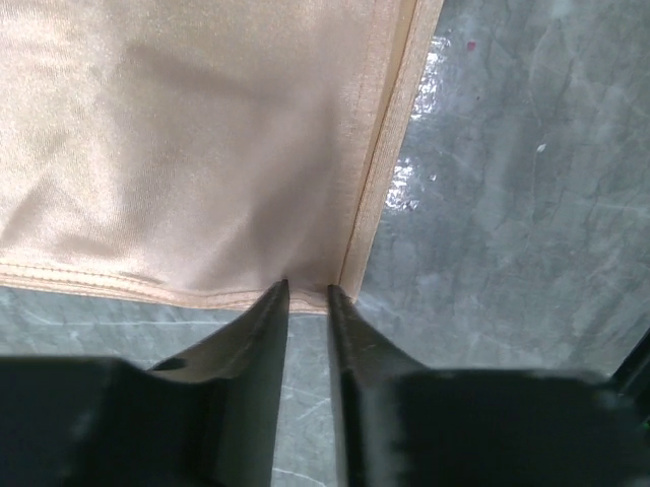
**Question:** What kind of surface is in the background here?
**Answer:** A scuffed, shiny grey surface

**Question:** What is the distance between the camera and the napkin at (183,142), in metres?
**Answer:** 0.127 metres

**Question:** Work out which of point (397,140) and point (265,280) is closer to the camera.
**Answer:** Point (397,140)

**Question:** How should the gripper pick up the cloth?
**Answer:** Pinch a corner or hem, then lift gently

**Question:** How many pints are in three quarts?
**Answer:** Six pints

**Question:** Where along the depth axis is point (251,398), counting from the camera, in metres?
**Answer:** 0.082 metres

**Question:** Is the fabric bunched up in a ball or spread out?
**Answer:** It is spread out mostly flat.

